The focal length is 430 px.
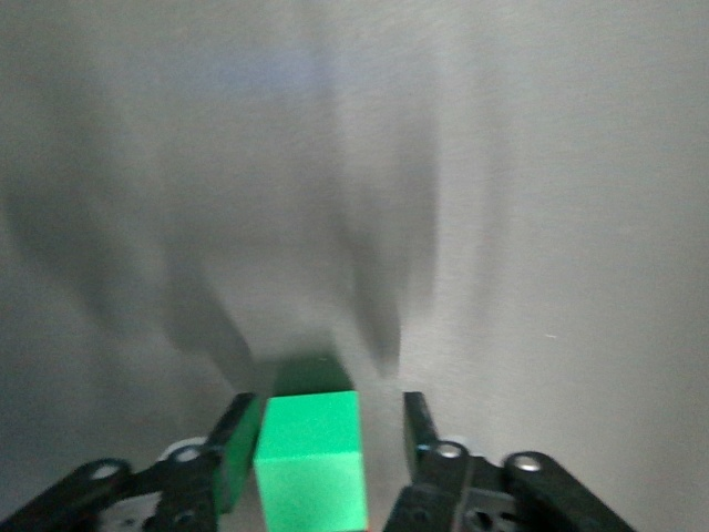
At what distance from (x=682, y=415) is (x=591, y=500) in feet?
0.452

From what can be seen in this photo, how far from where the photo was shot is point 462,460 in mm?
110

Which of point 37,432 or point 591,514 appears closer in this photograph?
point 591,514

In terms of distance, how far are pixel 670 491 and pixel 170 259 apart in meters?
0.250

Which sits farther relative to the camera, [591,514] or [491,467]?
[491,467]

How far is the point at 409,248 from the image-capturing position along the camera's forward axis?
0.517ft

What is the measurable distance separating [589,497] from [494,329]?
81mm

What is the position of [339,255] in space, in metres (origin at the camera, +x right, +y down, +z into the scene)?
(-0.007, -0.006, 0.156)

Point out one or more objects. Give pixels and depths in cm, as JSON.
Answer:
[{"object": "green cube", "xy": [311, 459], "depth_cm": 13.0}]

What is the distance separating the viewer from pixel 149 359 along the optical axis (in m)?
0.163

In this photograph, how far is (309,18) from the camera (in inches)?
5.16

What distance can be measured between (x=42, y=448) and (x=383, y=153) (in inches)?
7.00

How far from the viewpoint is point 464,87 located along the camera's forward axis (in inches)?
5.55

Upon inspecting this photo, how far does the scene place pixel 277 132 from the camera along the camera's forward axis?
0.463 feet

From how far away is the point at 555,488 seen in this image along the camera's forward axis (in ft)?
0.319

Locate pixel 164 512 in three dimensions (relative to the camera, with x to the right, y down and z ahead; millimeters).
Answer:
(-39, 49, 86)

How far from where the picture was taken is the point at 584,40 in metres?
0.139

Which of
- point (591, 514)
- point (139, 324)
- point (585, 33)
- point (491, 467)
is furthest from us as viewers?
point (139, 324)
